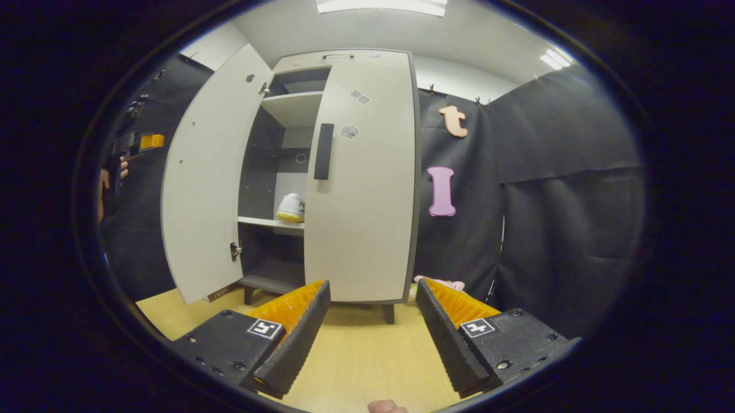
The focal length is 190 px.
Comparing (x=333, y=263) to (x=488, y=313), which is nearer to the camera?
(x=488, y=313)

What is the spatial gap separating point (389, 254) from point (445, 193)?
689mm

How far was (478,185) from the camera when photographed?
0.959m

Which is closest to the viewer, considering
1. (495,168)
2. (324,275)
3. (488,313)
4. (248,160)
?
(488,313)

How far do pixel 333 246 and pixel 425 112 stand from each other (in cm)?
110.1

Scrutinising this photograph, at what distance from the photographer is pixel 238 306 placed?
388mm

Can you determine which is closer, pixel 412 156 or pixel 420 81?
pixel 412 156

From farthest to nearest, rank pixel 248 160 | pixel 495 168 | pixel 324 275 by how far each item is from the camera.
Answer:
pixel 495 168 > pixel 248 160 > pixel 324 275

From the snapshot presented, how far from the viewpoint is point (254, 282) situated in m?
0.392

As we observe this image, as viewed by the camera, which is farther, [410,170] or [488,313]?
[410,170]

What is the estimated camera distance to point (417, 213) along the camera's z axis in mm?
427

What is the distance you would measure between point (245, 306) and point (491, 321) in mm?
629

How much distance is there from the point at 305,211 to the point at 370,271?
0.708 ft

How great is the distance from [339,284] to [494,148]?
4.125ft

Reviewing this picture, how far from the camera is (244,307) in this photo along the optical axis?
39.7cm

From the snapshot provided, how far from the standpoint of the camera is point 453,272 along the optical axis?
0.960 meters

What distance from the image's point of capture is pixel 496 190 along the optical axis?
37.28 inches

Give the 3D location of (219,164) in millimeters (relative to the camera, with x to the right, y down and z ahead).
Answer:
(-378, -133, 332)

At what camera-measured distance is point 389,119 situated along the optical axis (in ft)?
1.357

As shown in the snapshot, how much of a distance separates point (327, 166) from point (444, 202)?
0.760 m

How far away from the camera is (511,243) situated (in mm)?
861

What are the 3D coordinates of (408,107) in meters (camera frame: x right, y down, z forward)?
(0.108, -0.322, 0.420)

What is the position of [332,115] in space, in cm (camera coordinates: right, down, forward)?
(-9.3, -27.6, 40.2)
